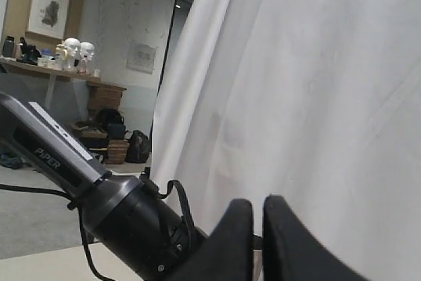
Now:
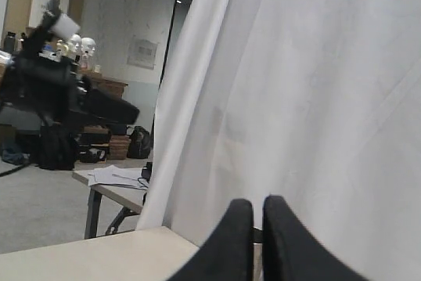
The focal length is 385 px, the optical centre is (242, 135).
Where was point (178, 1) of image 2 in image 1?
[177, 6]
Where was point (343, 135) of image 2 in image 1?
[340, 141]
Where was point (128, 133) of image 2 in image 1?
[127, 137]
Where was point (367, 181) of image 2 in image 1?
[365, 187]
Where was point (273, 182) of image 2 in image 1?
[271, 188]
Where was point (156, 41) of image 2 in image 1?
[155, 45]
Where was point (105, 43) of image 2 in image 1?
[104, 47]
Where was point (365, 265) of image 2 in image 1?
[362, 271]
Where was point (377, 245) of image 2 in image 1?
[375, 251]
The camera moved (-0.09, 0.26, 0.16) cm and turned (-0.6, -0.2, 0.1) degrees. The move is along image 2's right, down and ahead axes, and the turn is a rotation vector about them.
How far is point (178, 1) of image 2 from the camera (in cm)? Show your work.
Same point in image 1: (177, 6)
Lens distortion: small
Without the rotation = (177, 6) rotated by (0.6, 0.2, -0.1) degrees = (178, 2)
Parallax in y = 2 - 1 = 1 px, too small to triangulate
Depth by eye: about 483.0 cm
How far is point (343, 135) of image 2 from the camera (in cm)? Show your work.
Same point in image 1: (340, 141)
Lens distortion: small
Without the rotation = (340, 141) rotated by (0.6, 0.2, -0.1) degrees = (341, 137)
Parallax in x = 341 - 343 = -2 px, too small to triangulate
Depth by eye: about 75.4 cm
